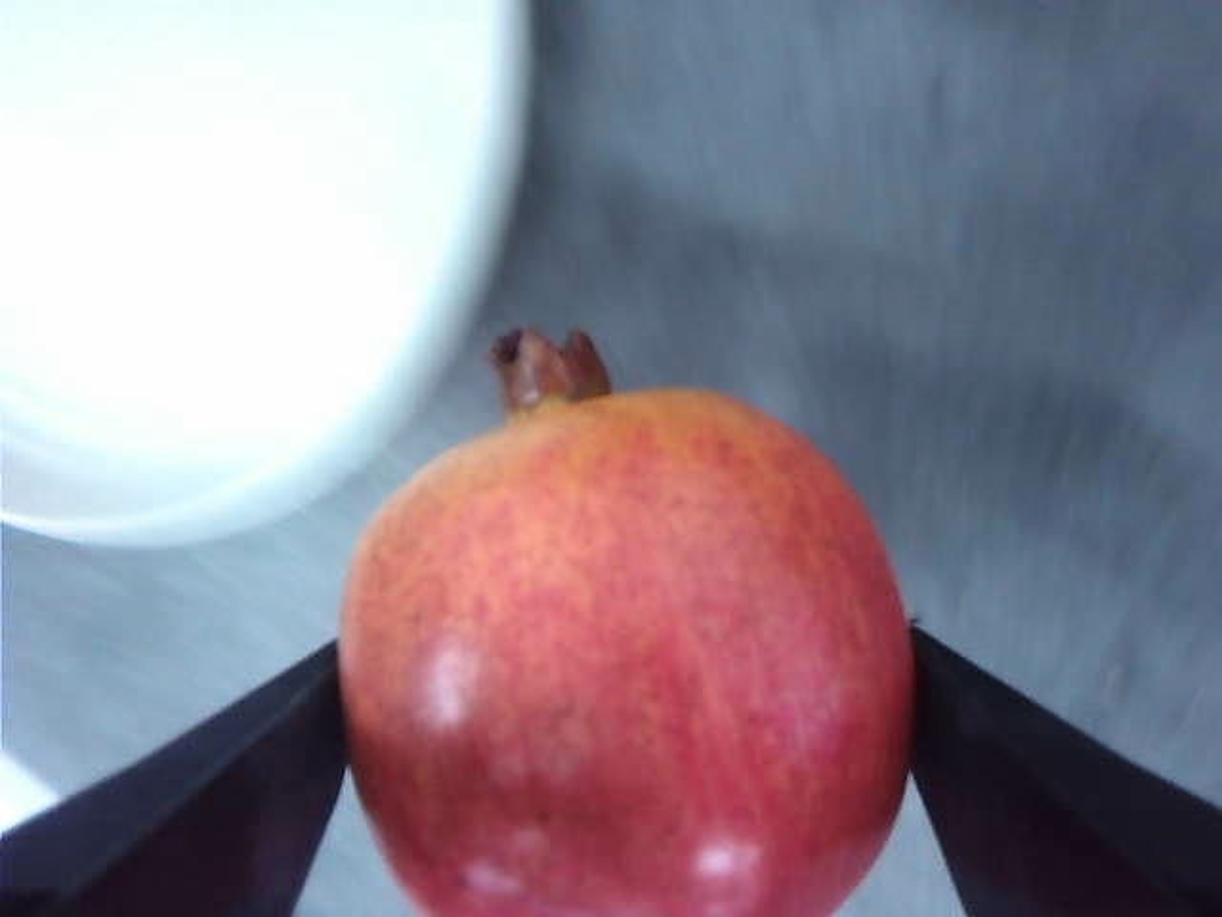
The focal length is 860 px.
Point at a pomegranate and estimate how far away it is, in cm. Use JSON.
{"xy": [625, 650], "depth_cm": 8.8}
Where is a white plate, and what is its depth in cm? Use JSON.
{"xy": [256, 191], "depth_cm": 18.8}
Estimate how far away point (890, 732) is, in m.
0.10
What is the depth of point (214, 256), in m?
0.19
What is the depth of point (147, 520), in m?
0.18
